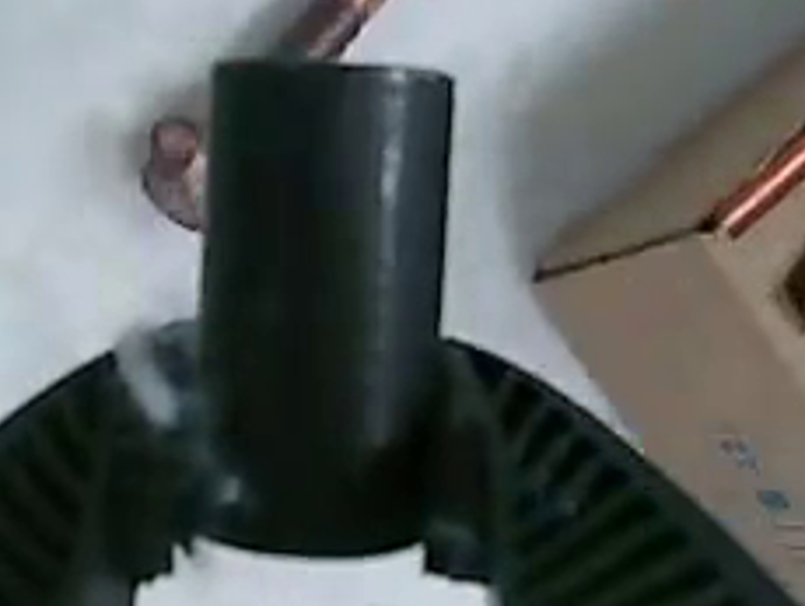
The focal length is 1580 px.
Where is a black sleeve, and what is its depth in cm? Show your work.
Position in the image: (320, 257)
Edges: (311, 554), (331, 61)
Span in the image = √((331 - 311)² + (554 - 61)²) = 493 px
True span ≈ 3.8 cm
Depth = focal length · true span / span in the image = 1580 · 3.8 / 493 = 12.2 cm
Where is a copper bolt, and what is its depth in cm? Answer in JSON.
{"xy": [320, 15], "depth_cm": 25.4}
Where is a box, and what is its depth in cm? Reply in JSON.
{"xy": [785, 362], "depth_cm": 21.7}
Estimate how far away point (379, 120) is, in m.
0.123
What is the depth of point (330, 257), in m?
0.121
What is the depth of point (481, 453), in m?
0.118
